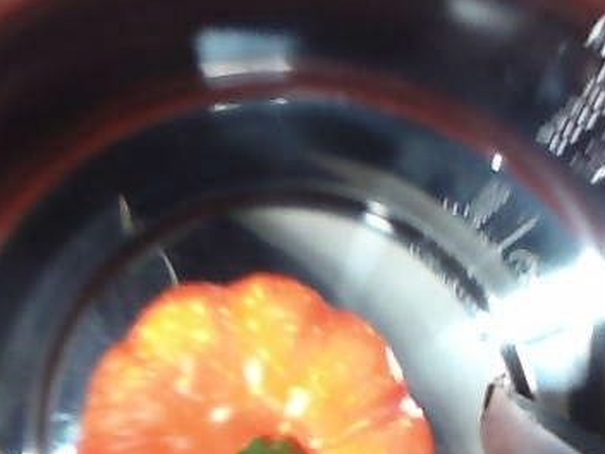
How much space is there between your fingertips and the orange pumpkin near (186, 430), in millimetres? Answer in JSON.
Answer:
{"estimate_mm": 13}
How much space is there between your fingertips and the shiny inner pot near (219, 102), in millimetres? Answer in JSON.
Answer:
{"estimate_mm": 103}
